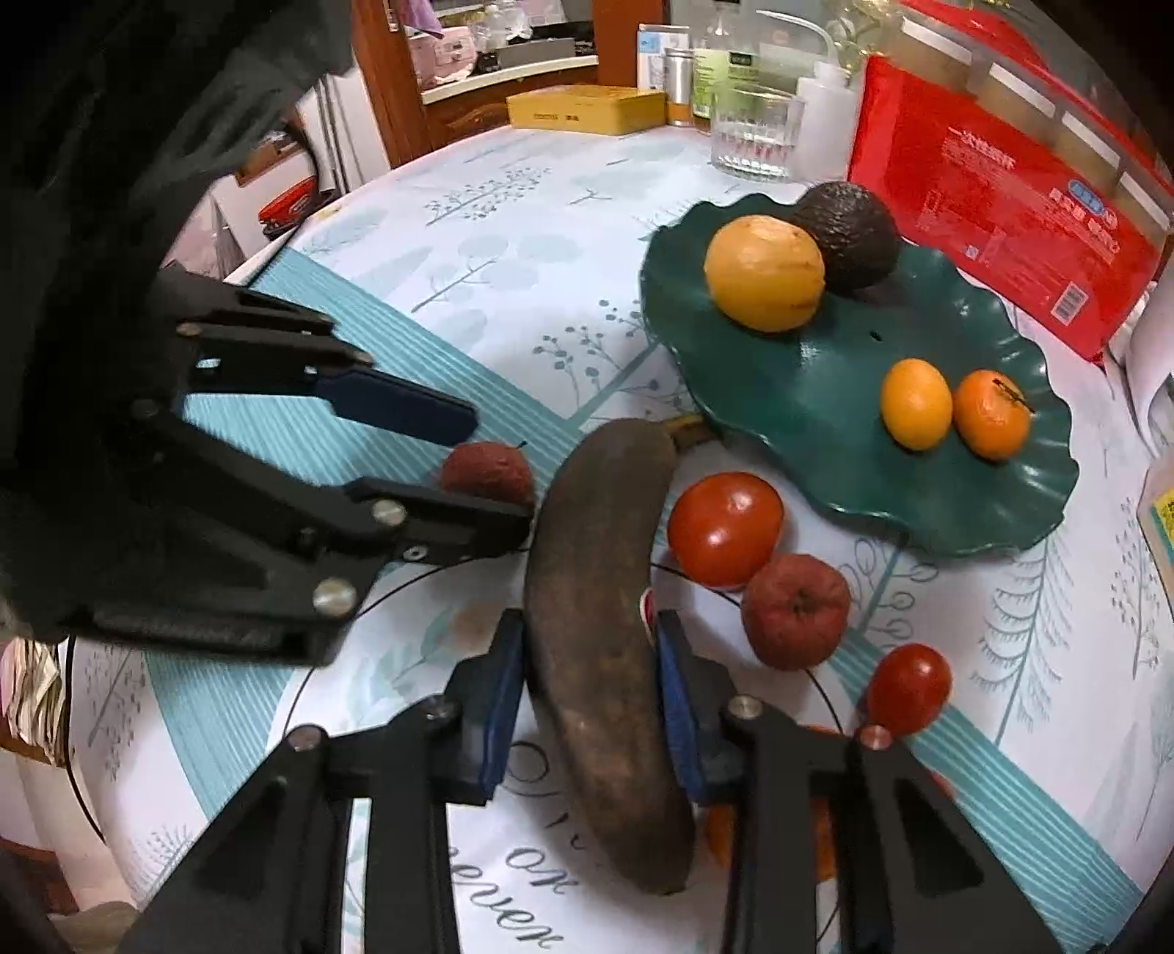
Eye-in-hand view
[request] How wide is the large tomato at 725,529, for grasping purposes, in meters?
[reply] 0.032
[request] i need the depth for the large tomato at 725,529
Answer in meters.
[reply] 0.116
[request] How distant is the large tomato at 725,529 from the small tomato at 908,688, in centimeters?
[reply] 7.2
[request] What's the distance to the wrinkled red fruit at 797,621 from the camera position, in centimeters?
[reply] 10.3
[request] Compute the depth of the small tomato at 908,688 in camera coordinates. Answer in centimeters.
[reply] 9.3
